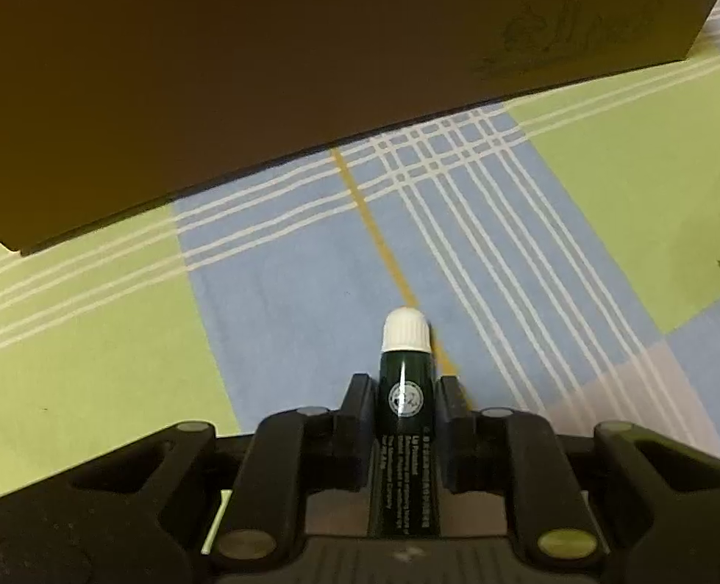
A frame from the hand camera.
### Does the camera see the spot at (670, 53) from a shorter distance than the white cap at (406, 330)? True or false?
false

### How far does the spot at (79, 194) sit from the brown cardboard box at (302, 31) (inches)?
4.1 inches

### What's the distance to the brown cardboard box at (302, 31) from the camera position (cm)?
15.8 centimetres

